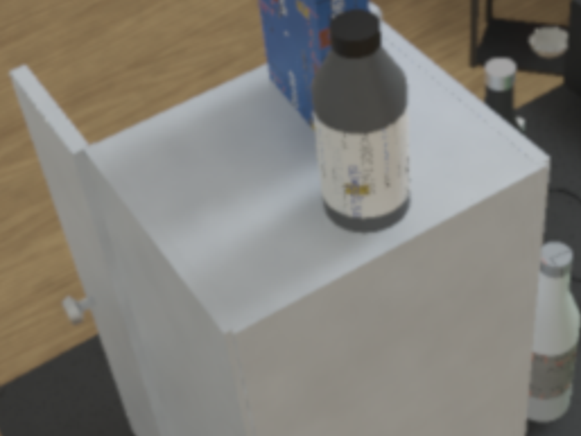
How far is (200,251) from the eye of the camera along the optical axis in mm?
752

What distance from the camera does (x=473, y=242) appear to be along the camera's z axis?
2.578 ft

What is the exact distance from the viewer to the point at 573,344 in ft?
3.769

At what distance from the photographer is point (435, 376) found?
2.841ft

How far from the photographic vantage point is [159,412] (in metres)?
1.072

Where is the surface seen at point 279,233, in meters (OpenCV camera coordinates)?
(-0.008, 0.010, 0.757)

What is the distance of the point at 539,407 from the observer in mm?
1213

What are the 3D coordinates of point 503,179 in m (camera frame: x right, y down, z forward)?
(0.141, -0.025, 0.772)

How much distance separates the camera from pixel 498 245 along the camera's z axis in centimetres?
80.4

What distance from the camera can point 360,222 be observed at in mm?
743

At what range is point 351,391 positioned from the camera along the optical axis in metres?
0.815
